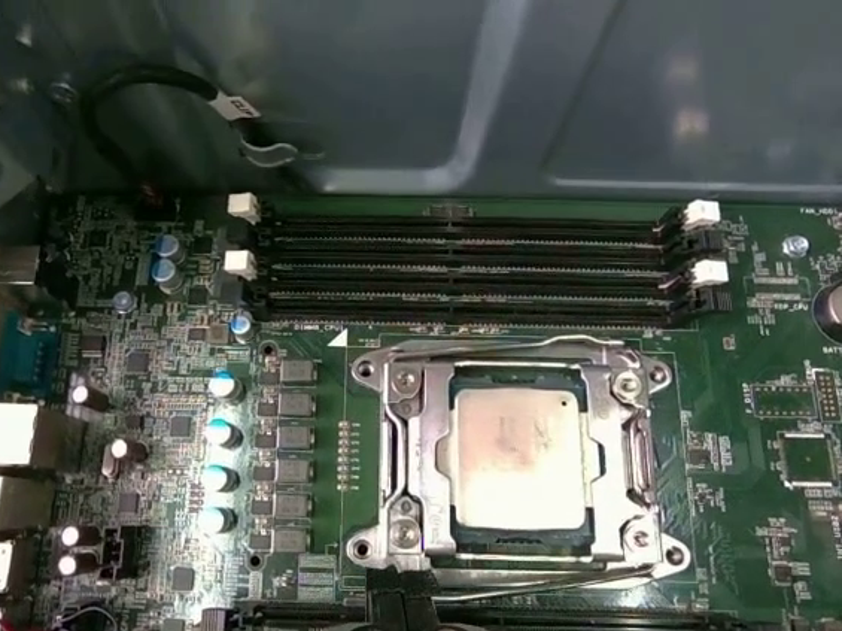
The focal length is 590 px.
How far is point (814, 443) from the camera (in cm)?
18.5
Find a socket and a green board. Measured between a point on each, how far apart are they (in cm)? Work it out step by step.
Socket: at (522, 455), depth: about 17.7 cm
Green board: at (768, 375), depth: about 19.0 cm
Difference in the image plane: about 8.7 cm
Depth difference = 19.0 - 17.7 = 1.3 cm
Distance = sqrt(difference in the image plane^2 + depth difference^2) = sqrt(8.7^2 + 1.3^2) = 8.8 cm
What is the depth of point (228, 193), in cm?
20.9
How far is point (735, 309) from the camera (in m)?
0.196
